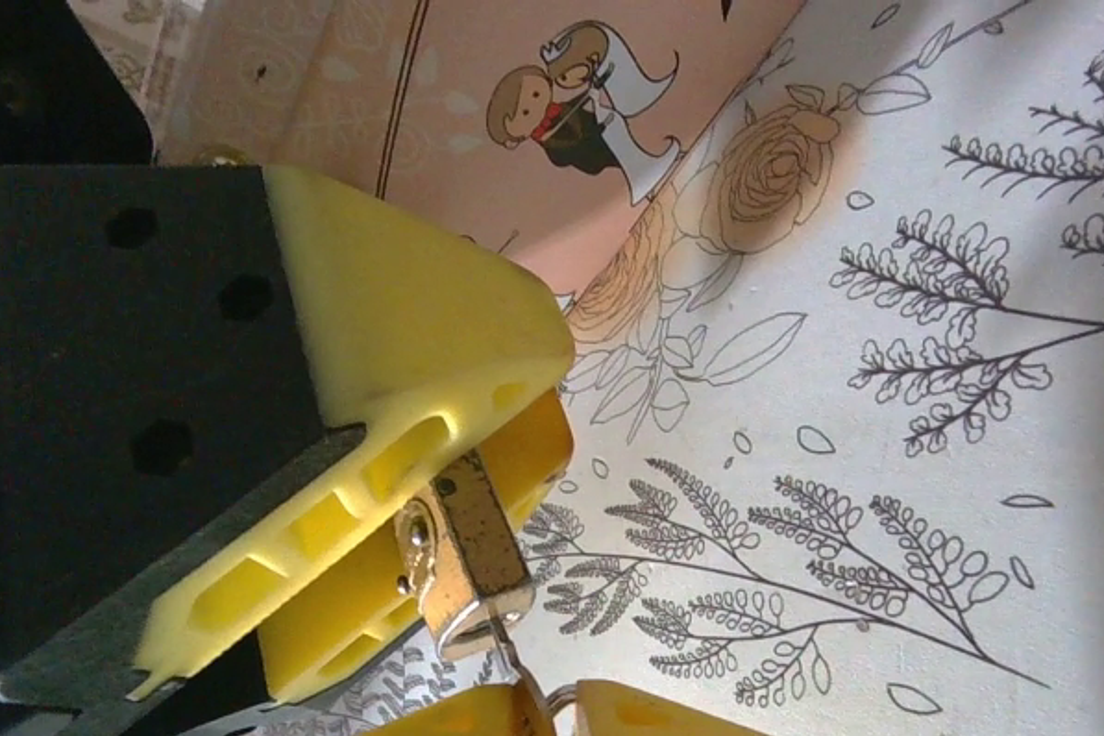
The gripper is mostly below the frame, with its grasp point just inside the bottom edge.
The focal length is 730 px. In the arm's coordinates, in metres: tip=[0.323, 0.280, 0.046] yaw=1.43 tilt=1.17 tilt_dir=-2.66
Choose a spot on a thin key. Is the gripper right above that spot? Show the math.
Thin key: pixel (537, 712)
Where the gripper would land: (547, 718)
Error right in the image ≈ 0.001 m
Error up in the image ≈ 0.001 m
Image right, in the arm's axes = (cos(yaw), sin(yaw)) = (cos(1.43), sin(1.43)) = (0.140, 0.990)
Image up, in the arm's axes = (-sin(yaw), cos(yaw)) = (-0.990, 0.140)
Move = error right · image right + error up · image up = 0.001 · (0.140, 0.990) + 0.001 · (-0.990, 0.140) = (-0.001, 0.001) m
Target = tip + move = (0.323, 0.280) + (-0.001, 0.001) = (0.322, 0.281) m
Distance to move = √((-0.001)² + 0.001²) = 0.001 m
Lined up (within 0.02 m)? 0.001 < 0.02, so yes
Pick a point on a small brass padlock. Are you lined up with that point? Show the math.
Small brass padlock: pixel (465, 552)
Where the gripper would land: (547, 718)
Error right in the image ≈ 0.004 m
Error up in the image ≈ 0.019 m
Image right, in the arm's axes = (cos(yaw), sin(yaw)) = (cos(1.43), sin(1.43)) = (0.140, 0.990)
Image up, in the arm's axes = (-sin(yaw), cos(yaw)) = (-0.990, 0.140)
Move = error right · image right + error up · image up = 0.004 · (0.140, 0.990) + 0.019 · (-0.990, 0.140) = (-0.018, 0.007) m
Target = tip + move = (0.323, 0.280) + (-0.018, 0.007) = (0.305, 0.287) m
Distance to move = √((-0.018)² + 0.007²) = 0.019 m
Lined up (within 0.02 m)? 0.019 < 0.02, so yes
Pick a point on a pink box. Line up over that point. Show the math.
Pink box: pixel (496, 111)
Where the gripper would land: (547, 718)
Error right in the image ≈ 0.003 m
Error up in the image ≈ 0.098 m
Image right, in the arm's axes = (cos(yaw), sin(yaw)) = (cos(1.43), sin(1.43)) = (0.140, 0.990)
Image up, in the arm's axes = (-sin(yaw), cos(yaw)) = (-0.990, 0.140)
Move = error right · image right + error up · image up = 0.003 · (0.140, 0.990) + 0.098 · (-0.990, 0.140) = (-0.097, 0.017) m
Target = tip + move = (0.323, 0.280) + (-0.097, 0.017) = (0.226, 0.297) m
Distance to move = √((-0.097)² + 0.017²) = 0.098 m
Lined up before the move (within 0.02 m)? 0.098 ≥ 0.02, so no
